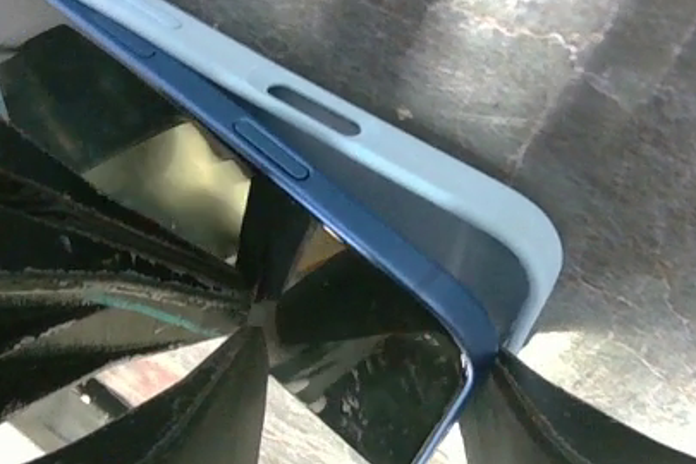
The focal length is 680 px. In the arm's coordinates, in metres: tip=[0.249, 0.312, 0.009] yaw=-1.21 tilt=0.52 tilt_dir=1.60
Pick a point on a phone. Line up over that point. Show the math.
Phone: pixel (200, 157)
Spot straight below the gripper: (366, 339)
Gap right in the image ≈ -0.034 m
Gap up in the image ≈ 0.040 m
Image right, in the arm's axes = (cos(yaw), sin(yaw)) = (cos(-1.21), sin(-1.21)) = (0.353, -0.936)
Image up, in the arm's axes = (-sin(yaw), cos(yaw)) = (0.936, 0.353)
Move = gap right × image right + gap up × image up = -0.034 × (0.353, -0.936) + 0.040 × (0.936, 0.353) = (0.025, 0.046) m
Goal = tip + move = (0.249, 0.312) + (0.025, 0.046) = (0.274, 0.358) m
Distance to move = √(0.025² + 0.046²) = 0.052 m
Lined up before the move (within 0.02 m)? 0.052 ≥ 0.02, so no
